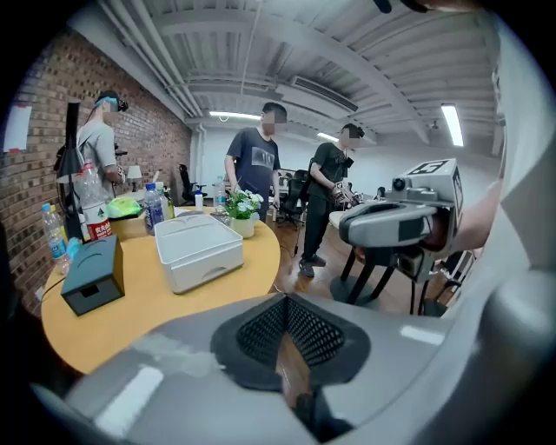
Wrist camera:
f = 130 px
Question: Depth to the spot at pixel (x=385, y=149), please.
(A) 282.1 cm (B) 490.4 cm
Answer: A

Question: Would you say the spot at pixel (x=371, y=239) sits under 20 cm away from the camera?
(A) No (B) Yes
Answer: B

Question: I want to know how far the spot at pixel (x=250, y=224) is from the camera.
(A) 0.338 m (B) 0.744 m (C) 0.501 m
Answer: C

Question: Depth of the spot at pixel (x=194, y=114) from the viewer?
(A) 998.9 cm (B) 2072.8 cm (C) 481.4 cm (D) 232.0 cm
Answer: D

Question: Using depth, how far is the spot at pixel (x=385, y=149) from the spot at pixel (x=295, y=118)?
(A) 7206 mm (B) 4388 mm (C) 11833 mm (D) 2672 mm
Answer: D

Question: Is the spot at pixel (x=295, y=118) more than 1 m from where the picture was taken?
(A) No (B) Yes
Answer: B

